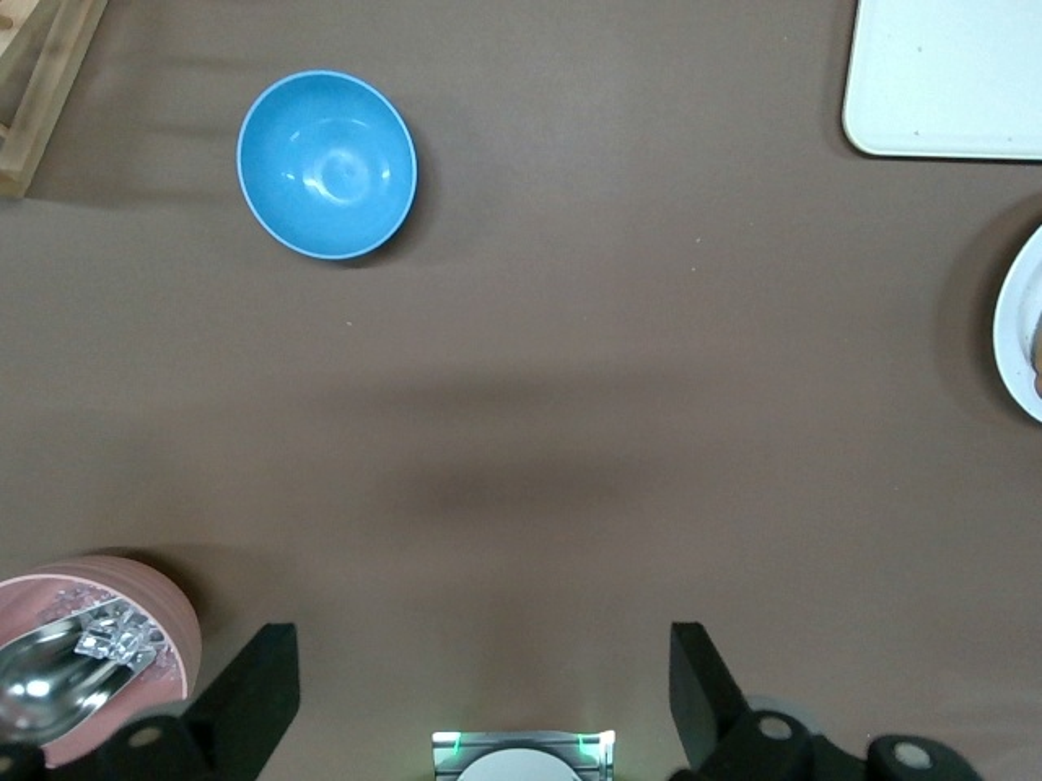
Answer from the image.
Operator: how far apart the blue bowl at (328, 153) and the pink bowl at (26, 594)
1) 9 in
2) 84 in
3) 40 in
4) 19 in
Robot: 4)
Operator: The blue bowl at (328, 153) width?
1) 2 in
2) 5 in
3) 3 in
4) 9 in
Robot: 2)
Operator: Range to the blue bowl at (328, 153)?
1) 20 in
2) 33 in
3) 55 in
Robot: 1)
